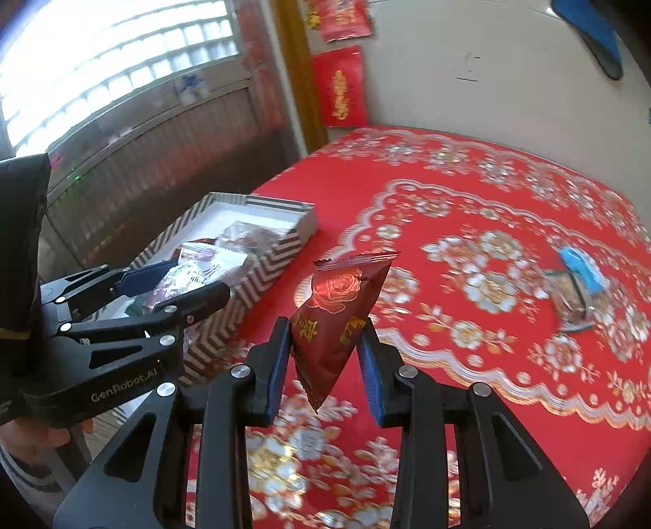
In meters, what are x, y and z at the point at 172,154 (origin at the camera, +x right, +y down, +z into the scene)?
(-0.352, -0.261, 0.468)

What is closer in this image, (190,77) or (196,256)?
(196,256)

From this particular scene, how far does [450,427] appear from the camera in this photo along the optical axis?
13.7 cm

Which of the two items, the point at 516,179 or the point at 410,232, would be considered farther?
the point at 516,179

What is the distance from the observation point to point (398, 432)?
14.7cm

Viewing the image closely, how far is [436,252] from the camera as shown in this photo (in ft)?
0.852

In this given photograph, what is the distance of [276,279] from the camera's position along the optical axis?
0.276 m

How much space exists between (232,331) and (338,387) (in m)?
0.119

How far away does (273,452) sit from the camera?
5.91 inches

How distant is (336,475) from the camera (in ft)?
0.431

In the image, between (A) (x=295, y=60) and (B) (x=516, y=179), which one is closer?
(B) (x=516, y=179)

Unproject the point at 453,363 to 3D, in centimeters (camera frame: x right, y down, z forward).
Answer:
(10.7, 8.0, 17.3)

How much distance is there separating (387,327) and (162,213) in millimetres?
559

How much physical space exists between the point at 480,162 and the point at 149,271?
546 mm

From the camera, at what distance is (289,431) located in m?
0.161

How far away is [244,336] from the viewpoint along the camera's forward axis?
23.1cm

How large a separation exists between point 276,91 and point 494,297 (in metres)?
0.763
